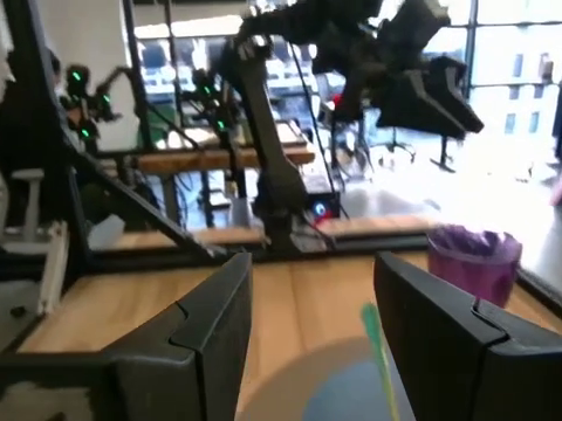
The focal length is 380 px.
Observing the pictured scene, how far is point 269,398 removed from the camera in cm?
40.5

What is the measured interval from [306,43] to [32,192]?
0.501 metres

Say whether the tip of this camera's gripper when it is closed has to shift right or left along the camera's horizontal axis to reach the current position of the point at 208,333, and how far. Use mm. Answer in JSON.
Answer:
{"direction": "left", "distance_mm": 24}

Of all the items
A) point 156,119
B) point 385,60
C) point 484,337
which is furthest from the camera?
point 156,119

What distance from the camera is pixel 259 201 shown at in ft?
2.274

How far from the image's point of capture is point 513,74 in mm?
4288

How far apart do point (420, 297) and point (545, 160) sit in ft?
16.100

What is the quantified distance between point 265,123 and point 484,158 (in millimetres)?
4289

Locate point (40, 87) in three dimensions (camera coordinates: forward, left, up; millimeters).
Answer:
(567, 360, 185)

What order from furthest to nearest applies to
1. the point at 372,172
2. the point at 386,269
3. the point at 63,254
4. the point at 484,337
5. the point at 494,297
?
the point at 372,172 → the point at 63,254 → the point at 494,297 → the point at 386,269 → the point at 484,337

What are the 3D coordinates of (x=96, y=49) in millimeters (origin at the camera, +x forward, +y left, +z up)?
(3493, 1704, 1490)

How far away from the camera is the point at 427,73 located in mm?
389

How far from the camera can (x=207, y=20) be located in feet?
11.415

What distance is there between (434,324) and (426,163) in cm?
469.2

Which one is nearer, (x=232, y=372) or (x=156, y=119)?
(x=232, y=372)

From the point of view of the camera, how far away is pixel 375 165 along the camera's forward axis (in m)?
4.411

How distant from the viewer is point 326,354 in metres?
0.464

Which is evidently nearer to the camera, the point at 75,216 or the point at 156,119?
the point at 75,216

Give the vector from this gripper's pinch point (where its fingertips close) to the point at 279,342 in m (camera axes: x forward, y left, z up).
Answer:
(0.381, 0.014, -0.152)

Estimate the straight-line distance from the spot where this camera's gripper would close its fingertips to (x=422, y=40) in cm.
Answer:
34.7

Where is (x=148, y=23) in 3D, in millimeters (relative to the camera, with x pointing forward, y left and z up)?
(3091, 1088, 1531)

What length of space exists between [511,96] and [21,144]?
500.8 centimetres

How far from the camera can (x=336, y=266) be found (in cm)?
67.5

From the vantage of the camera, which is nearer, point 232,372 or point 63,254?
point 232,372

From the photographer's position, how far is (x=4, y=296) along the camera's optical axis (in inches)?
24.69

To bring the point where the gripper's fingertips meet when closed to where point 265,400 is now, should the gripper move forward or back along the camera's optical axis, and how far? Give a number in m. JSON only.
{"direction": "forward", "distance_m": 0.293}

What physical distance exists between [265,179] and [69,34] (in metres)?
3.688
